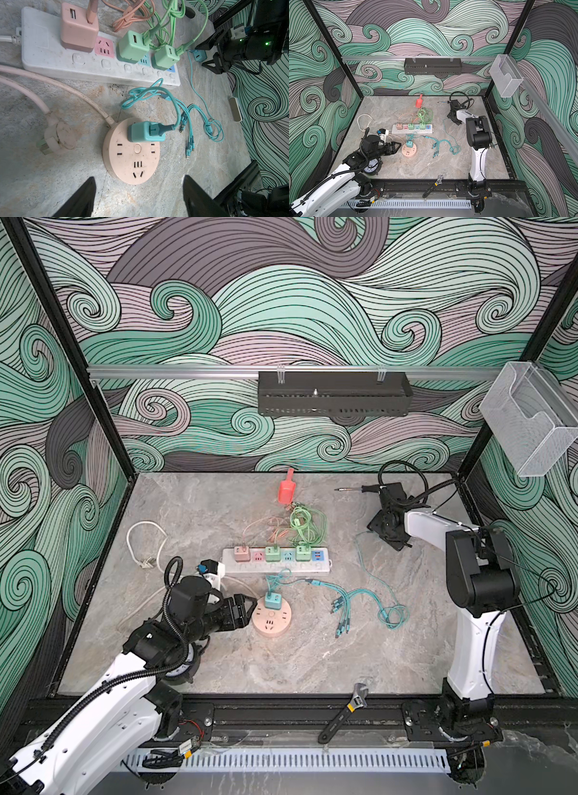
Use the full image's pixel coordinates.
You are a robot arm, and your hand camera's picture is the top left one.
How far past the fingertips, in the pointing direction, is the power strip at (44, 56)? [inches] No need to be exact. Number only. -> 4
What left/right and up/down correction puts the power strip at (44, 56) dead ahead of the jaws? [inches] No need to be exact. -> left 5 / up 3
